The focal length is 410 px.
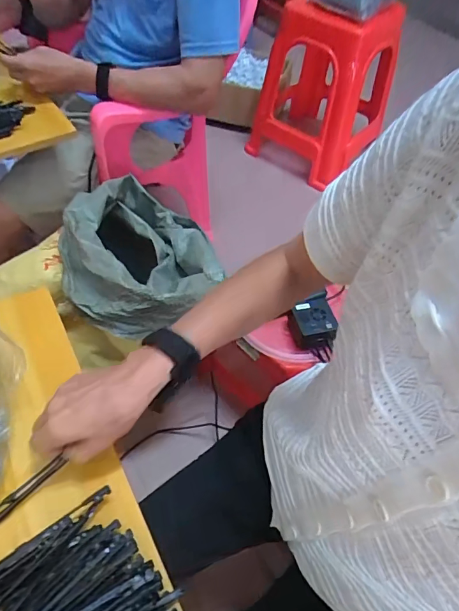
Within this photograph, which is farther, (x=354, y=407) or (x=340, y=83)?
(x=340, y=83)

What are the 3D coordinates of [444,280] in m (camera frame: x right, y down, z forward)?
(0.115, -0.013, 0.223)

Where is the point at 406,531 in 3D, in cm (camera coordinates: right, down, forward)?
(11.7, 15.0, 26.7)

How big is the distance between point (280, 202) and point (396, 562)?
205.9 cm

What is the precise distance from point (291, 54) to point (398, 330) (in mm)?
1599

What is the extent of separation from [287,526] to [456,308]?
324mm

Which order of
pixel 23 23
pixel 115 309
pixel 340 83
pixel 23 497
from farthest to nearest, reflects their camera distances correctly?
pixel 340 83 → pixel 23 23 → pixel 115 309 → pixel 23 497

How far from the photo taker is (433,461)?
23.7cm

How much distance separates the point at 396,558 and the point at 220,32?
138.0 cm

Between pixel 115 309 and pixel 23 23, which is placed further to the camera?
pixel 23 23

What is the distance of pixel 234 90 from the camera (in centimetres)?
149.0

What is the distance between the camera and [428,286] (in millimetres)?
232

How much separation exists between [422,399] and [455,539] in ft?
0.27

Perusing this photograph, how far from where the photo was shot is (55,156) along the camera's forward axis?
852 millimetres

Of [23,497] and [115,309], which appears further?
[115,309]

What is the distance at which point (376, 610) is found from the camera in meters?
0.34

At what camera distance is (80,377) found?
0.38m

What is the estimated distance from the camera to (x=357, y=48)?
122.7 cm

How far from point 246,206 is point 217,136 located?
19.44 inches

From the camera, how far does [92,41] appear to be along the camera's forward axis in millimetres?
853

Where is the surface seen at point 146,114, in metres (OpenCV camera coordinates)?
(-0.164, -0.377, 0.828)

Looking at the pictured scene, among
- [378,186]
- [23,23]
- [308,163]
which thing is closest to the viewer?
[378,186]

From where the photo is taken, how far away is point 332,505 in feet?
1.18
